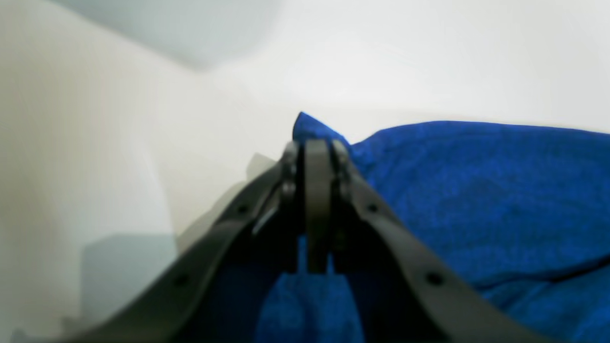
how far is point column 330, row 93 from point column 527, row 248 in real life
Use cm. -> 13.0 cm
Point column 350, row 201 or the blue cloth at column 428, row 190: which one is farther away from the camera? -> the blue cloth at column 428, row 190
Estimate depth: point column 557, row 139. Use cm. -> 16.6 cm
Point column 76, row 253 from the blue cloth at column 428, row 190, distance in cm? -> 18.1 cm
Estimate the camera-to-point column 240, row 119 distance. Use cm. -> 16.9 cm
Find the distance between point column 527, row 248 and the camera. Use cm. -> 15.5 cm
